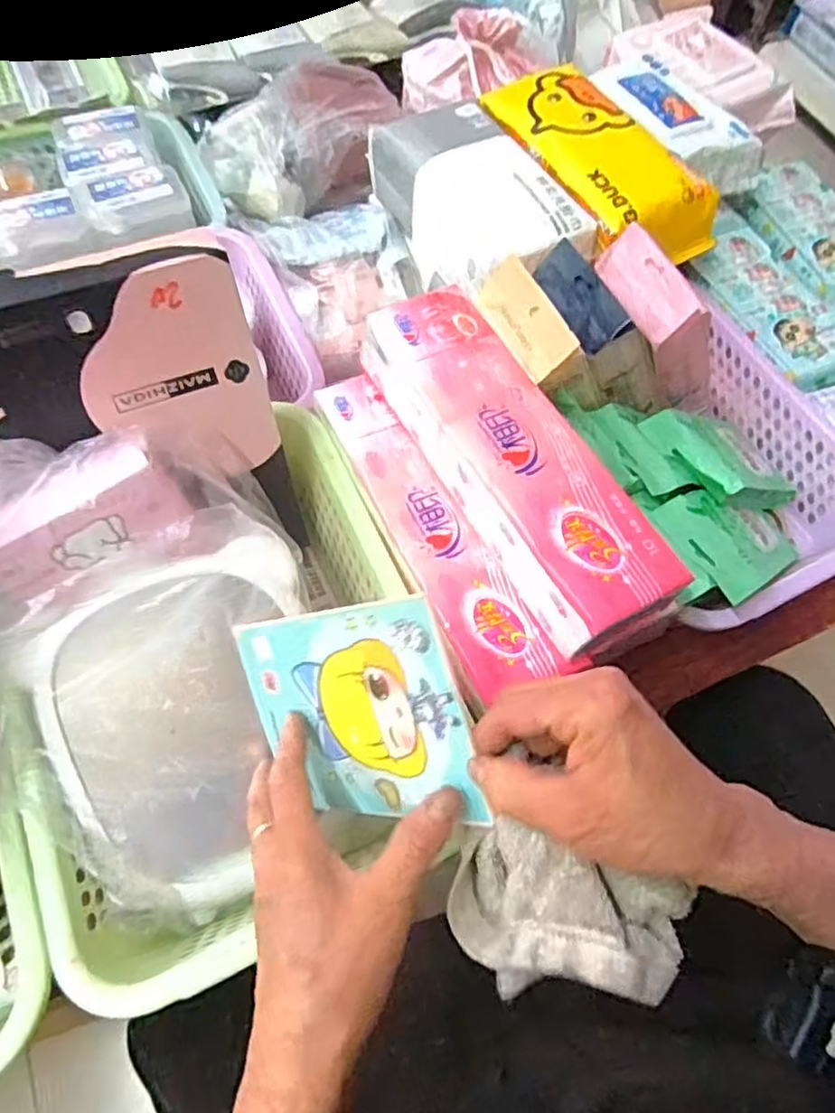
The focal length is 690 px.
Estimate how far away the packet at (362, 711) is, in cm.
34.8
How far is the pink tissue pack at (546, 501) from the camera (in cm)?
44.6
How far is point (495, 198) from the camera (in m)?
0.549
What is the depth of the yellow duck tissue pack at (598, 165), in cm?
58.4
